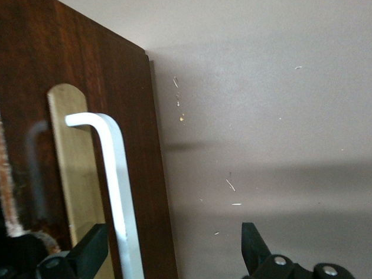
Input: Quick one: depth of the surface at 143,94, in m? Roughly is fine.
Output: 0.27
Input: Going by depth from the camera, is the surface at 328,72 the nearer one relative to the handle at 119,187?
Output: No
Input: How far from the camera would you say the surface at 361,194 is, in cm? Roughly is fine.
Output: 23
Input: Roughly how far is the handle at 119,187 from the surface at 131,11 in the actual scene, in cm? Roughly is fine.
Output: 25
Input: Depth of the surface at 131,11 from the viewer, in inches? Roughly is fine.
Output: 12
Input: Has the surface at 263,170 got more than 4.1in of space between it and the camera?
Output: Yes
